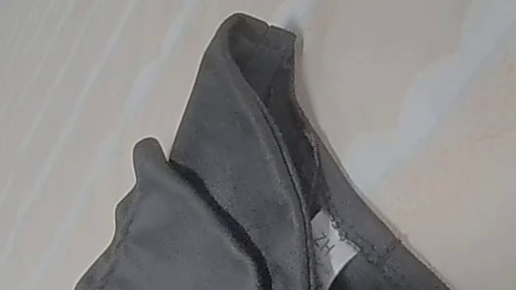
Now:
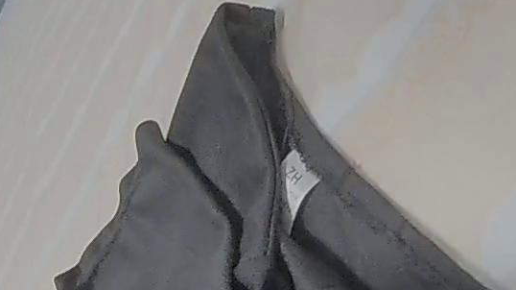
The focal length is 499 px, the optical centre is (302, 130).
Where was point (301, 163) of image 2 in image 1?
[334, 230]
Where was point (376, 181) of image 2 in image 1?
[427, 257]
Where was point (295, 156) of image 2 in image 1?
[326, 218]
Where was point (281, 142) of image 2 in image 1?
[308, 190]
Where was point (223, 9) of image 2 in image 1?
[234, 21]
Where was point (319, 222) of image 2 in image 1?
out of view
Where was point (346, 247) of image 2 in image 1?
out of view
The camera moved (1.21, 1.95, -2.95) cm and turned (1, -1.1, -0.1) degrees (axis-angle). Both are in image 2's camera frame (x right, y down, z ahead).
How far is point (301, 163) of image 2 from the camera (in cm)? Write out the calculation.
Match in image 1: (334, 230)
Lens distortion: small
With the camera's turn undone = (334, 230) rotated by (-1, 1.1, 0.1) degrees = (344, 239)
Disparity in y = 239 - 163 = 76 px
Pixels from centre = 239 - 130 = 109 px
Depth = (focal length · move down - pixels from centre · move ahead) / disparity = (499 · 1.95 - 109 · (-2.95)) / 76 = (973.05 - (-321.55)) / 76 = 1294.6 / 76 = 17.0 cm
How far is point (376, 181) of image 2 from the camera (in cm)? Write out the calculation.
Match in image 1: (427, 257)
Lens distortion: small
With the camera's turn undone = (427, 257) rotated by (-1, 1.1, 0.1) degrees = (438, 267)
Disparity in y = 267 - 181 = 86 px
Pixels from centre = 267 - 130 = 137 px
Depth = (focal length · move down - pixels from centre · move ahead) / disparity = (499 · 1.95 - 137 · (-2.95)) / 86 = (973.05 - (-404.15)) / 86 = 1377.2 / 86 = 16.0 cm
